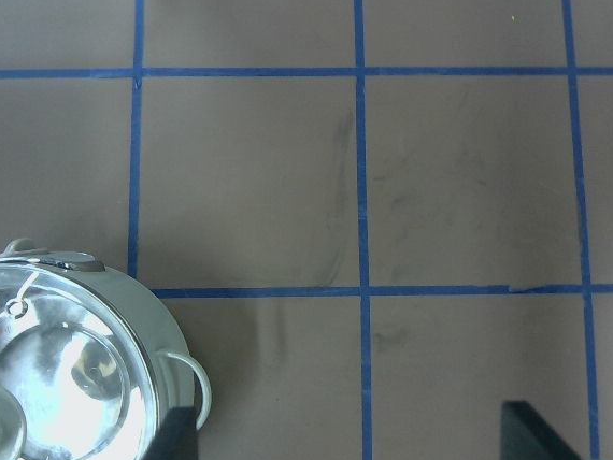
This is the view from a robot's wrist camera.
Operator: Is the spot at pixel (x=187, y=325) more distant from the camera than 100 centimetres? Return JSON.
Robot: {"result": false}
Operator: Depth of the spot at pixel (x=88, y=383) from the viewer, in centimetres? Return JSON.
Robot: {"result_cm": 46.5}
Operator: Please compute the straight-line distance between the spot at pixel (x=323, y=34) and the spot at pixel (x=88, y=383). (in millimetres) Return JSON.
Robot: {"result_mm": 428}
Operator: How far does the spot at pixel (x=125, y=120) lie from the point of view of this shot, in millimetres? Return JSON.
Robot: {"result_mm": 534}
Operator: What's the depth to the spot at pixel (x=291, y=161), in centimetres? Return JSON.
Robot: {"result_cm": 53.3}
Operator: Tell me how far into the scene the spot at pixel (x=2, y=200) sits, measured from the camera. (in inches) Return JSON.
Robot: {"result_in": 20.7}
